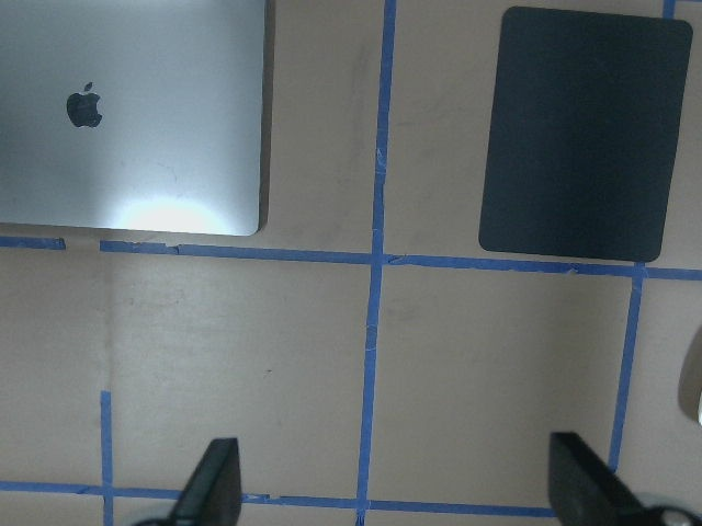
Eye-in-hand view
Estimate the camera's range to the spot at pixel (570, 238). ~44.9 centimetres
does the camera sit more than 80 centimetres from the spot at pixel (196, 115) nope
From this vantage point, how far off is the spot at pixel (169, 44)? ~41.9 centimetres
Estimate depth: the spot at pixel (44, 171). ~43.3 centimetres
Say the depth of the spot at pixel (536, 98). ~43.0 centimetres
Checking: how far is the spot at pixel (579, 186) from my camera right now? ~44.2 centimetres
Depth estimate for the spot at pixel (387, 89), please. ~42.9 centimetres
